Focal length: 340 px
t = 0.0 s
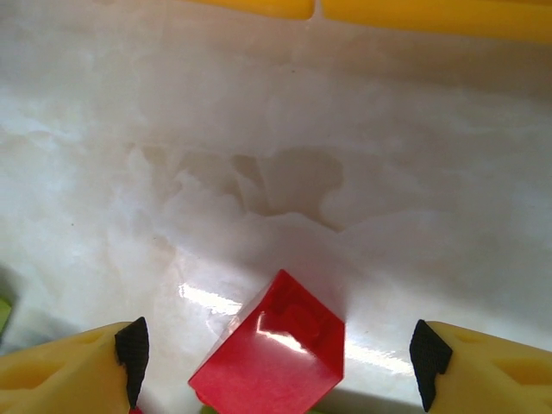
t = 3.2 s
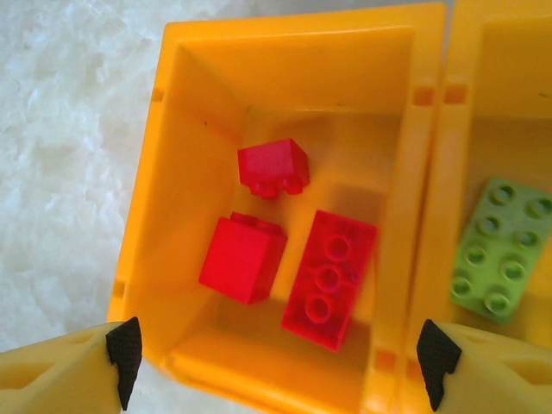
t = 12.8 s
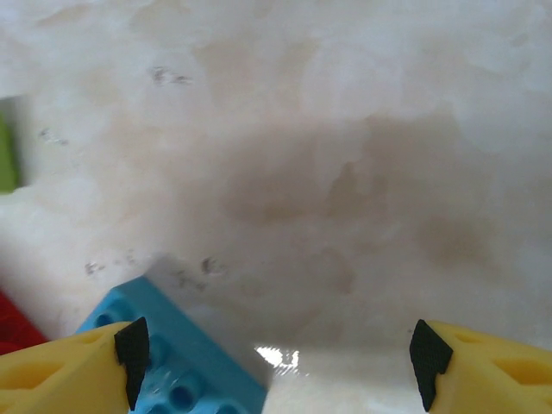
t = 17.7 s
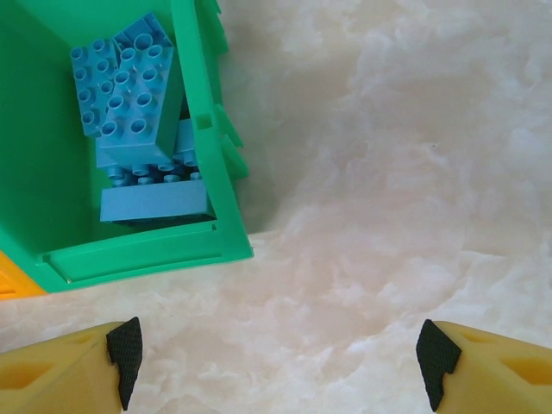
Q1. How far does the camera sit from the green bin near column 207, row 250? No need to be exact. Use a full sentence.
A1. The camera's distance to the green bin near column 207, row 250 comes out to 177 millimetres.

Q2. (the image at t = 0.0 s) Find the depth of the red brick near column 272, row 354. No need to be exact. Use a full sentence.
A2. The distance from the camera to the red brick near column 272, row 354 is 107 millimetres.

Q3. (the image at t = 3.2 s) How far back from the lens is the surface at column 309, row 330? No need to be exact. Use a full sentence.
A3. The camera's distance to the surface at column 309, row 330 comes out to 172 millimetres.

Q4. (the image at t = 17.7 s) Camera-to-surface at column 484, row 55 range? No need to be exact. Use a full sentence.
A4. The picture puts the surface at column 484, row 55 at a depth of 207 millimetres.

